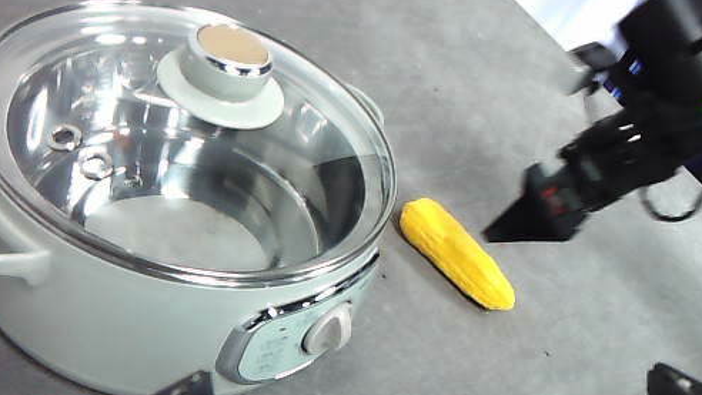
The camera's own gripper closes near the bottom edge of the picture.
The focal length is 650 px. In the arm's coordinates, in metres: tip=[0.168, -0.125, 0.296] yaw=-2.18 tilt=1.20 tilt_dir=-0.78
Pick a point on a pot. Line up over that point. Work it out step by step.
Pot: pixel (164, 284)
Spot straight below the gripper: below the image
Gap right in the image ≈ -0.071 m
Gap up in the image ≈ 0.139 m
Image right, in the arm's axes = (cos(yaw), sin(yaw)) = (cos(-2.18), sin(-2.18)) = (-0.572, -0.820)
Image up, in the arm's axes = (-sin(yaw), cos(yaw)) = (0.820, -0.572)
Move = gap right * image right + gap up * image up = -0.071 * (-0.572, -0.820) + 0.139 * (0.820, -0.572) = (0.155, -0.021) m
Goal = tip + move = (0.168, -0.125) + (0.155, -0.021) = (0.323, -0.146) m
Length of the move = sqrt(0.155^2 + (-0.021)^2) = 0.156 m
Lined up already (within 0.02 m)? 0.156 >= 0.02, so no
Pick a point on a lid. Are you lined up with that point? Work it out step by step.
Lid: pixel (179, 144)
Spot straight below the gripper: below the image
Gap right in the image ≈ -0.105 m
Gap up in the image ≈ 0.320 m
Image right, in the arm's axes = (cos(yaw), sin(yaw)) = (cos(-2.18), sin(-2.18)) = (-0.572, -0.820)
Image up, in the arm's axes = (-sin(yaw), cos(yaw)) = (0.820, -0.572)
Move = gap right * image right + gap up * image up = -0.105 * (-0.572, -0.820) + 0.320 * (0.820, -0.572) = (0.322, -0.097) m
Goal = tip + move = (0.168, -0.125) + (0.322, -0.097) = (0.490, -0.222) m
Length of the move = sqrt(0.322^2 + (-0.097)^2) = 0.336 m
Lined up (within 0.02 m)? 0.336 >= 0.02, so no
